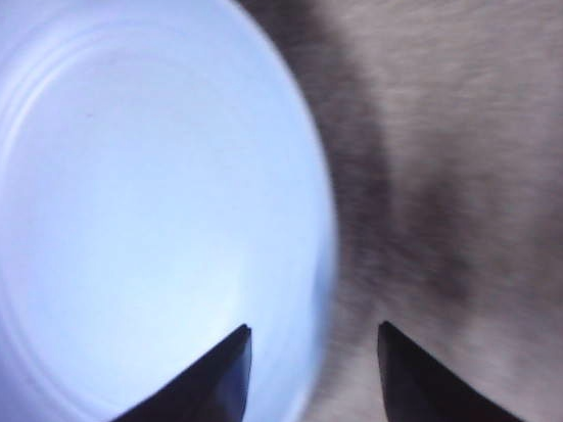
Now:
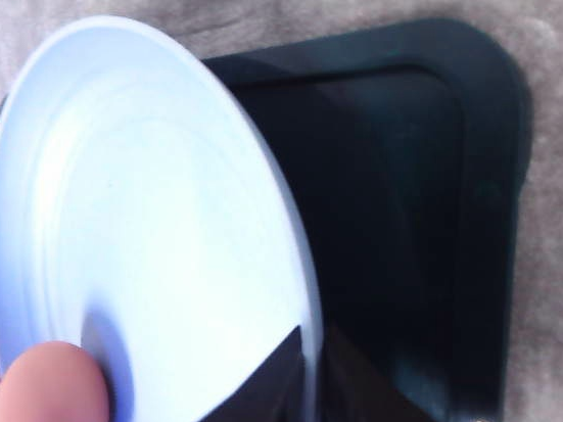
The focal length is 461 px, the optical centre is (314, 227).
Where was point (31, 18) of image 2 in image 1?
out of view
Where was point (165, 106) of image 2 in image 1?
out of view
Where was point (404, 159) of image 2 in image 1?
out of view
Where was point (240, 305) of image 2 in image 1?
out of view
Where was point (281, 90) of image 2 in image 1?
out of view
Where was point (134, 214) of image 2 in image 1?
out of view
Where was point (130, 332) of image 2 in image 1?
out of view
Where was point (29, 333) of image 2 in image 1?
out of view
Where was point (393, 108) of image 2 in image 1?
out of view
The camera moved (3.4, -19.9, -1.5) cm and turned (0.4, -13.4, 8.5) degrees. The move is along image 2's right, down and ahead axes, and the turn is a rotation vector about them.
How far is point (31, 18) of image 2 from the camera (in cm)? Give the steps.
In image 1: out of view, so can't triangulate
Depth by eye ≈ 22.9 cm
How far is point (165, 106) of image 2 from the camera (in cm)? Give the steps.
In image 1: out of view, so can't triangulate
Depth by eye ≈ 15.6 cm
